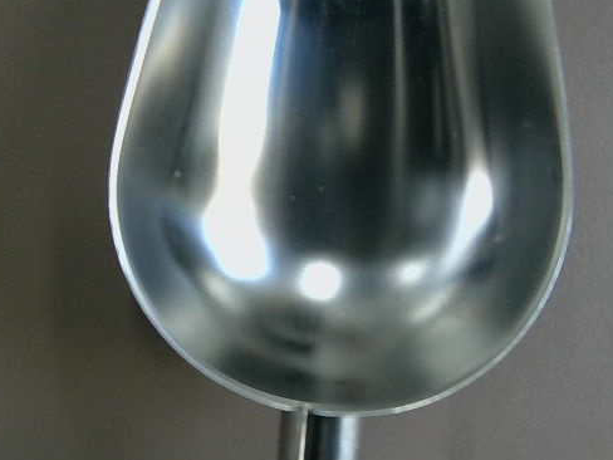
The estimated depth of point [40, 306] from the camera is 163 mm.
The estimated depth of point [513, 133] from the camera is 144 mm.
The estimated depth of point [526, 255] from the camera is 135 mm.
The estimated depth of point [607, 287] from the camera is 170 mm.
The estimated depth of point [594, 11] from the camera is 163 mm.
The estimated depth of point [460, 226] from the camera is 141 mm.
